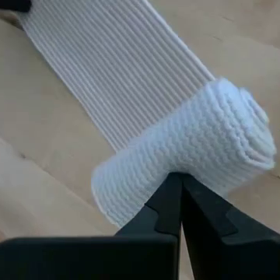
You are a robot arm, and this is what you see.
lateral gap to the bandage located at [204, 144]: Right by 9 mm.
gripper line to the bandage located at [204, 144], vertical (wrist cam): Up by 18 mm.
